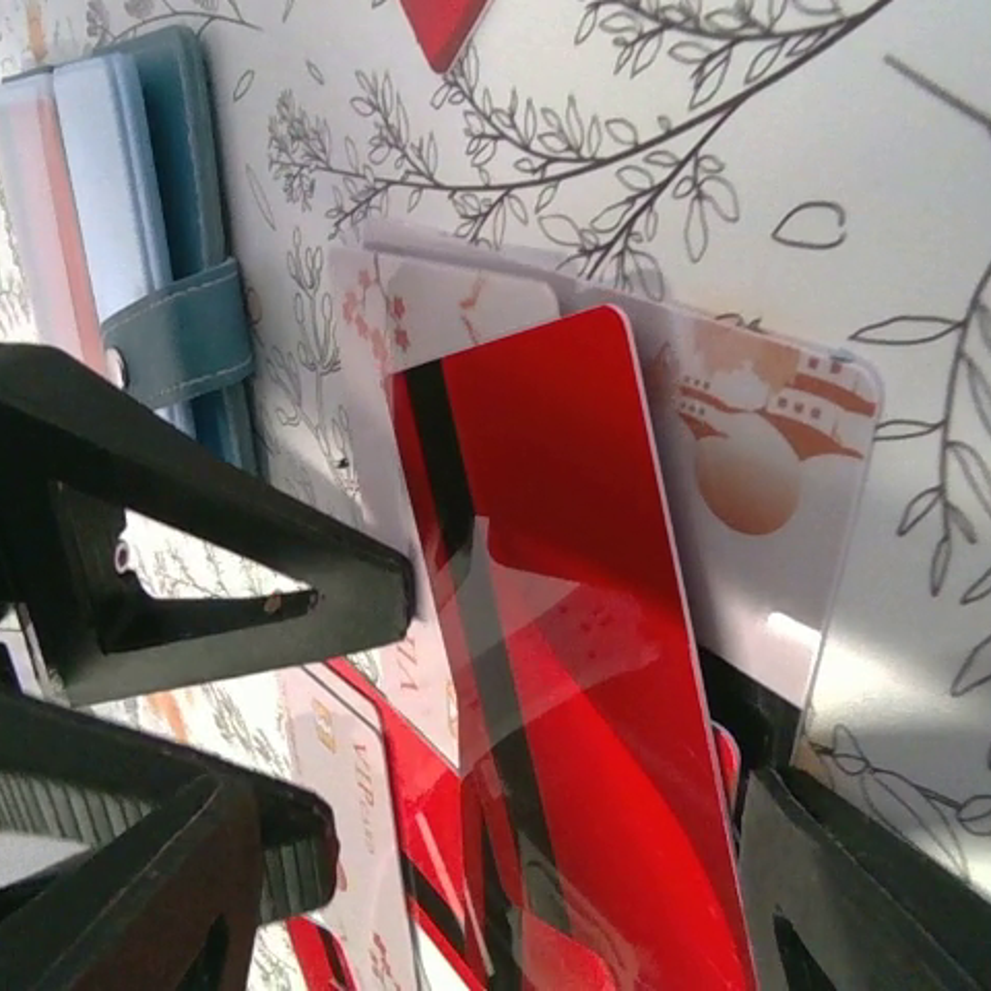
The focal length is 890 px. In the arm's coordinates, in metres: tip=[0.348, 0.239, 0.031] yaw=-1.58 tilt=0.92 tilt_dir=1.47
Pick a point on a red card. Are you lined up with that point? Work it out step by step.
Red card: at (595, 841)
Where the gripper would land if lowered straight down: (645, 747)
Offset right in the picture: about -0.009 m
Offset up in the picture: about -0.020 m
Picture right, in the arm's axes = (cos(yaw), sin(yaw)) = (cos(-1.58), sin(-1.58)) = (-0.009, -1.000)
Picture up, in the arm's axes = (-sin(yaw), cos(yaw)) = (1.000, -0.009)
Move = offset right * picture right + offset up * picture up = -0.009 * (-0.009, -1.000) + (-0.020) * (1.000, -0.009) = (-0.020, 0.009) m
Goal = tip + move = (0.348, 0.239) + (-0.020, 0.009) = (0.328, 0.248) m
Length of the move = sqrt((-0.020)^2 + 0.009^2) = 0.022 m
Lined up (within 0.02 m)? 0.022 >= 0.02, so no
